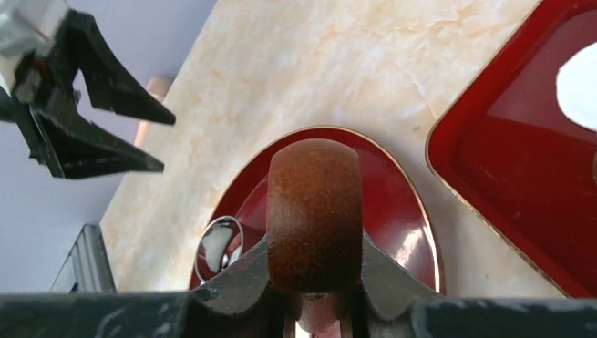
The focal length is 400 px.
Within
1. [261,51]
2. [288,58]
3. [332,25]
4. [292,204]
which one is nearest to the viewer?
[292,204]

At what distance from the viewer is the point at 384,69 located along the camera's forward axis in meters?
0.37

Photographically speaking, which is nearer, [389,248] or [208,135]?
[389,248]

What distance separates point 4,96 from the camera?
0.29 m

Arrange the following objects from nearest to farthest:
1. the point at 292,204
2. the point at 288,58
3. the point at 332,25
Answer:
the point at 292,204, the point at 332,25, the point at 288,58

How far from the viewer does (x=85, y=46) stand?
329 mm

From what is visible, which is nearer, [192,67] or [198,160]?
[198,160]

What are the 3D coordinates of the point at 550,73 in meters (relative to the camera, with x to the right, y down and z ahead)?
(0.172, -0.065, 0.253)

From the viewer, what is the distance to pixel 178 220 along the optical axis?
0.57 m

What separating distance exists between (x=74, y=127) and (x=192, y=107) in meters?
0.36

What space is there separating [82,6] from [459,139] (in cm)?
68.4

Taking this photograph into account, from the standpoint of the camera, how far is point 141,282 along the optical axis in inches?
23.46

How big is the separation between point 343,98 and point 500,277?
9.02 inches

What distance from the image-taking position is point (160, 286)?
0.55 metres

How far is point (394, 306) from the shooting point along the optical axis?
6.5 cm

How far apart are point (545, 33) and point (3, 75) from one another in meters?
0.37

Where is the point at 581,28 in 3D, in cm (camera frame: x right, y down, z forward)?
(19.0, -9.4, 24.5)

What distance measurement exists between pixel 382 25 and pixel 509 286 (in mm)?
274

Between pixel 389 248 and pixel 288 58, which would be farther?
pixel 288 58

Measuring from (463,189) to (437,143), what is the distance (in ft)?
0.13

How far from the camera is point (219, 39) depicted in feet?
2.20

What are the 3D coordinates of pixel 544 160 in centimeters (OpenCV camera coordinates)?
(15.8, -0.5, 24.0)

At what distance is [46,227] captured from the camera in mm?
822
